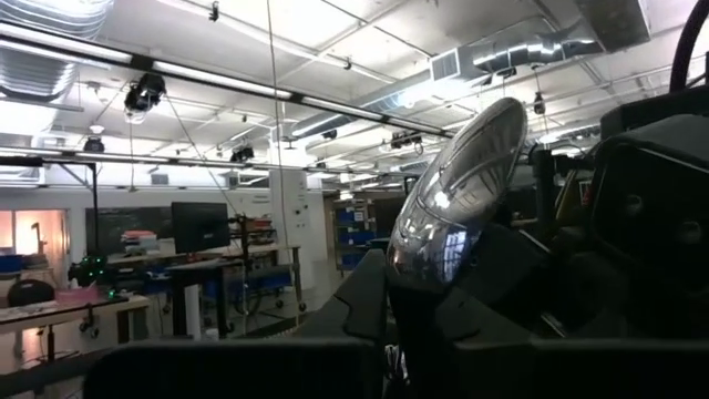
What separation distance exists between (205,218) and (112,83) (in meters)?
2.002

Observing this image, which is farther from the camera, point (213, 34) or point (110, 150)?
point (110, 150)

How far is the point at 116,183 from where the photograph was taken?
480.6 centimetres

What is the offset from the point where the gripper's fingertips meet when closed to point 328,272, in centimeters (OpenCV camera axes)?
(-46.9, 106.6, 552.5)

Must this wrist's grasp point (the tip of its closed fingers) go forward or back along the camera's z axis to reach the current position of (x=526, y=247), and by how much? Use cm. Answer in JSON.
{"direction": "forward", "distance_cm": 2.3}

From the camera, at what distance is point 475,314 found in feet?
0.218

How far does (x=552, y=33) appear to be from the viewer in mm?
3379

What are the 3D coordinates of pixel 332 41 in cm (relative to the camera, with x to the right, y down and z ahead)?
(-24.2, -157.1, 348.2)

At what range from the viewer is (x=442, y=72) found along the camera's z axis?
375.2 centimetres

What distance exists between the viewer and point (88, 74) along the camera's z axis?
353.2 centimetres

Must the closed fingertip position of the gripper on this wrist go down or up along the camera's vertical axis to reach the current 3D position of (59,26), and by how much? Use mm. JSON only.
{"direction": "up", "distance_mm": 1093}

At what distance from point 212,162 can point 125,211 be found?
133.5 cm

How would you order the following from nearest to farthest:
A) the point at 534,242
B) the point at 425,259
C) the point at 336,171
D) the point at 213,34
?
the point at 425,259 → the point at 534,242 → the point at 213,34 → the point at 336,171

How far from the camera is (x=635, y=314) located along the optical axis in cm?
10.2

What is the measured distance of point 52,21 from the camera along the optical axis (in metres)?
2.112

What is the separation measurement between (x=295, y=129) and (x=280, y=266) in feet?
6.615

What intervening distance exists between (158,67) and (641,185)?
2.960 m

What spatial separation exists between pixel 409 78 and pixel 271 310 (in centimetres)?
340.3

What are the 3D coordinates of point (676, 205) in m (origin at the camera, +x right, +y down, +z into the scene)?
(0.094, 0.001, 0.105)

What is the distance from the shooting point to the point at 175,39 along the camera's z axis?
10.235 feet

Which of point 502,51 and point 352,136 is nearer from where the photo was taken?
point 502,51

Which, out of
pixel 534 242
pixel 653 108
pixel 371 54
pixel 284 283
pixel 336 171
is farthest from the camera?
pixel 336 171

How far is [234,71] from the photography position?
371.4 centimetres

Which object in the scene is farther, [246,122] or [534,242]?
[246,122]

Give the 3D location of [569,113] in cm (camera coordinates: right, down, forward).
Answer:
(309.0, -129.9, 517.9)

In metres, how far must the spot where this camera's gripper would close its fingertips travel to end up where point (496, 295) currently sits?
0.043

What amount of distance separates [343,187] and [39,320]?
162.46 inches
